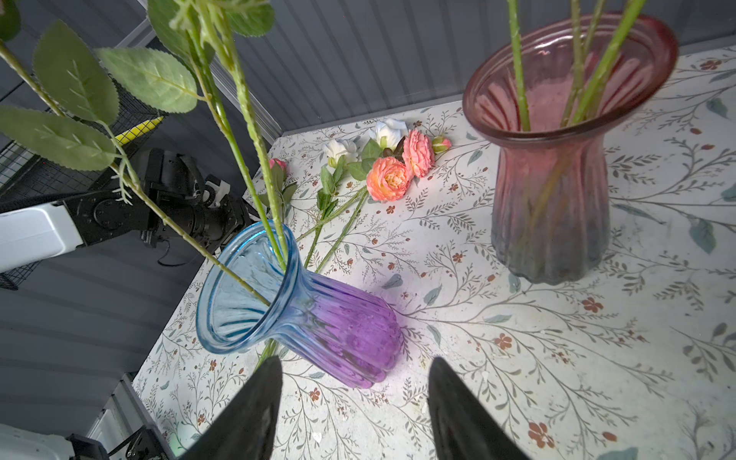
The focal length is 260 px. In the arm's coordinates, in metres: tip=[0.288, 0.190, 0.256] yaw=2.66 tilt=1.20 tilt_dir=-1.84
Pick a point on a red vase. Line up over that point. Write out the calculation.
Red vase: pixel (550, 229)
Going straight down, the gripper lands at: (467, 417)
Gap right in the picture: about 0.115 m
Gap up in the picture: about 0.110 m
Picture right, in the arm's axes = (cos(yaw), sin(yaw)) = (cos(2.66), sin(2.66)) = (-0.886, 0.463)
Picture up, in the arm's axes = (-sin(yaw), cos(yaw)) = (-0.463, -0.886)
Move = gap right * picture right + gap up * picture up = 0.115 * (-0.886, 0.463) + 0.110 * (-0.463, -0.886) = (-0.153, -0.044) m
New position = tip + move = (0.288, 0.190) + (-0.153, -0.044) = (0.135, 0.146) m
Distance to move = sqrt((-0.153)^2 + (-0.044)^2) = 0.159 m
Lined up to begin with (within 0.02 m)? 0.159 >= 0.02, so no
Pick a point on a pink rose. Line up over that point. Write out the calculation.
Pink rose: pixel (389, 178)
Going straight down, the gripper lands at: (467, 417)
Gap right in the picture: about -0.033 m
Gap up in the picture: about 0.304 m
Picture right, in the arm's axes = (cos(yaw), sin(yaw)) = (cos(2.66), sin(2.66)) = (-0.886, 0.463)
Picture up, in the arm's axes = (-sin(yaw), cos(yaw)) = (-0.463, -0.886)
Move = gap right * picture right + gap up * picture up = -0.033 * (-0.886, 0.463) + 0.304 * (-0.463, -0.886) = (-0.112, -0.285) m
New position = tip + move = (0.288, 0.190) + (-0.112, -0.285) = (0.176, -0.095) m
Distance to move = sqrt((-0.112)^2 + (-0.285)^2) = 0.306 m
Lined up to begin with (within 0.02 m)? 0.306 >= 0.02, so no
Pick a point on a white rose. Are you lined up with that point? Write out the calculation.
White rose: pixel (389, 131)
Going straight down, the gripper lands at: (467, 417)
Gap right in the picture: about -0.018 m
Gap up in the picture: about 0.401 m
Picture right, in the arm's axes = (cos(yaw), sin(yaw)) = (cos(2.66), sin(2.66)) = (-0.886, 0.463)
Picture up, in the arm's axes = (-sin(yaw), cos(yaw)) = (-0.463, -0.886)
Move = gap right * picture right + gap up * picture up = -0.018 * (-0.886, 0.463) + 0.401 * (-0.463, -0.886) = (-0.170, -0.364) m
New position = tip + move = (0.288, 0.190) + (-0.170, -0.364) = (0.118, -0.174) m
Distance to move = sqrt((-0.170)^2 + (-0.364)^2) = 0.402 m
Lined up (within 0.02 m)? 0.402 >= 0.02, so no
